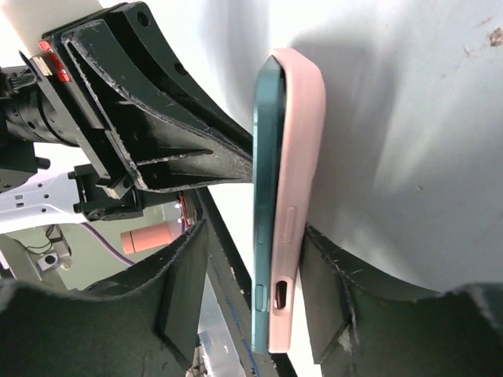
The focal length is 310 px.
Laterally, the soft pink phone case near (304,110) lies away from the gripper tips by 17 millimetres to the right.
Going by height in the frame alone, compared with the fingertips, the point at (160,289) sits lower.
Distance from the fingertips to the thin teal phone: 70 millimetres.
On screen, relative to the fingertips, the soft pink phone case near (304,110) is higher.
